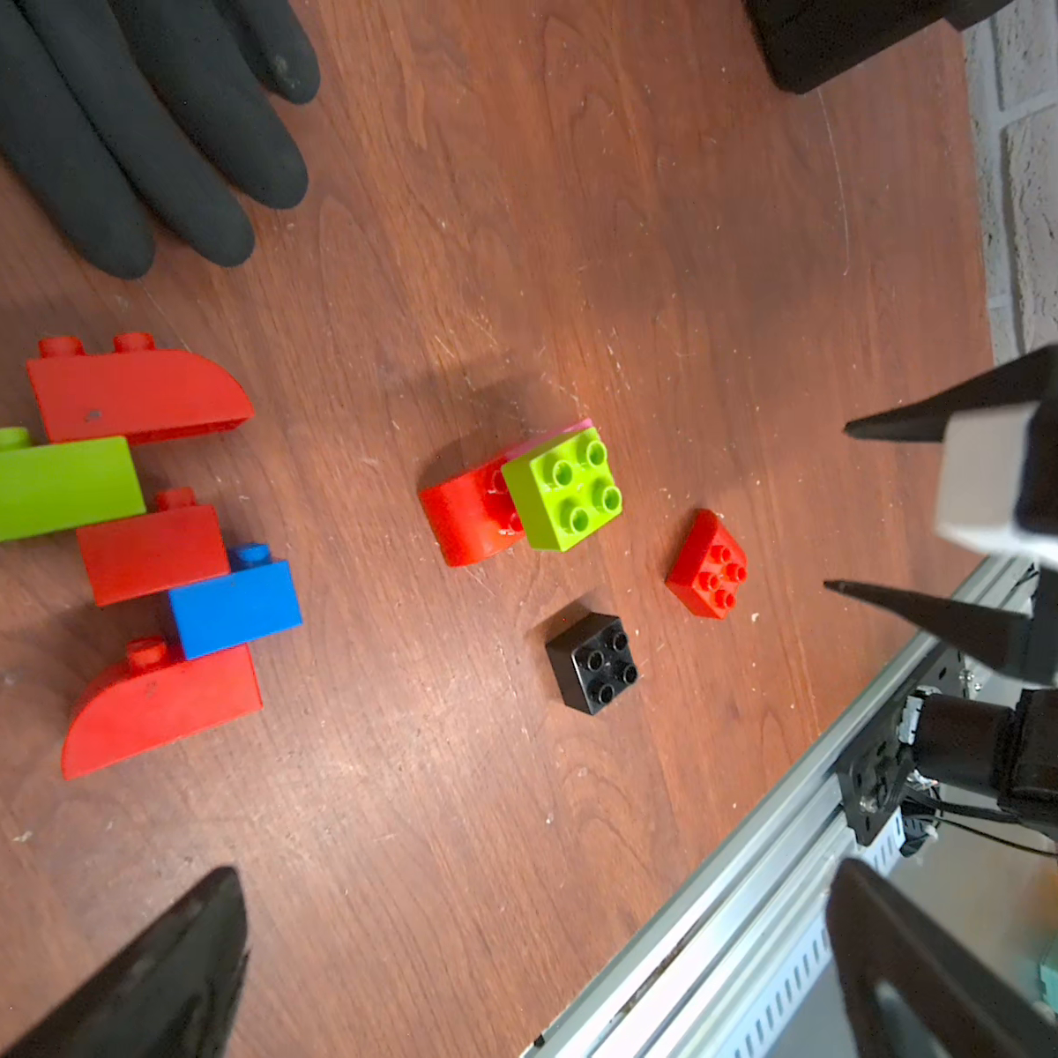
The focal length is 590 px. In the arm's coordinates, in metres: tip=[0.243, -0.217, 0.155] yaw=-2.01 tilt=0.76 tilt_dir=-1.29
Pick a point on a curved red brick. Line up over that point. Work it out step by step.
Curved red brick: pixel (134, 394)
Going straight down, the gripper lands at: (311, 692)
Error right in the image ≈ -0.052 m
Error up in the image ≈ 0.086 m
Image right, in the arm's axes = (cos(yaw), sin(yaw)) = (cos(-2.01), sin(-2.01)) = (-0.425, -0.905)
Image up, in the arm's axes = (-sin(yaw), cos(yaw)) = (0.905, -0.425)
Move = error right × image right + error up × image up = -0.052 × (-0.425, -0.905) + 0.086 × (0.905, -0.425) = (0.100, 0.011) m
Goal = tip + move = (0.243, -0.217) + (0.100, 0.011) = (0.343, -0.206) m
Length of the move = √(0.100² + 0.011²) = 0.101 m
Lined up to begin with (within 0.02 m)? 0.101 ≥ 0.02, so no
